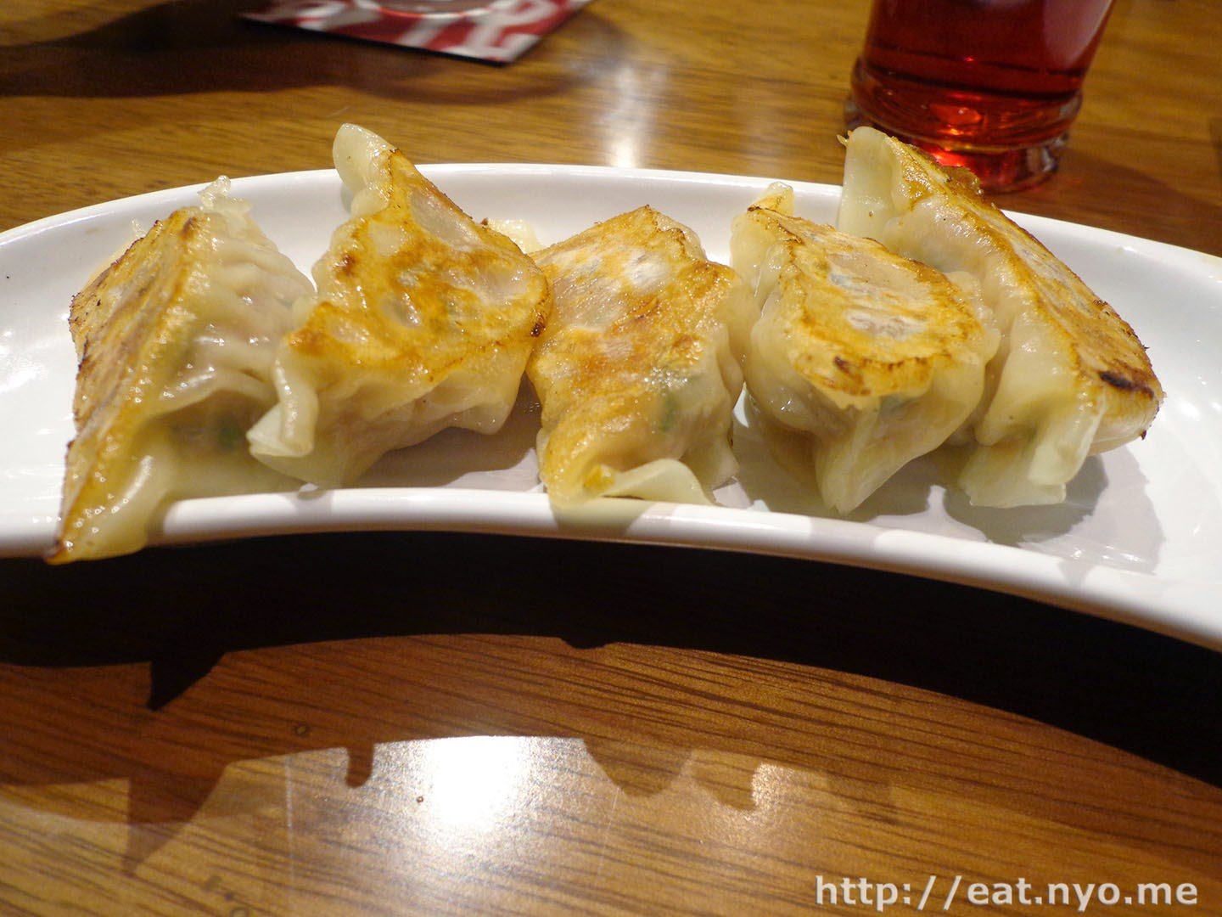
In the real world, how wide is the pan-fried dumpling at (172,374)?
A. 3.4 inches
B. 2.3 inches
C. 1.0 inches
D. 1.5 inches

D

